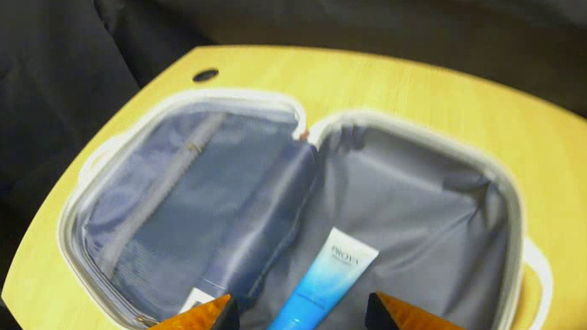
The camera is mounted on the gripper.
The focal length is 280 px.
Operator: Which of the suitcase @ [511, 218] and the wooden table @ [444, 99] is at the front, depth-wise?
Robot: The suitcase.
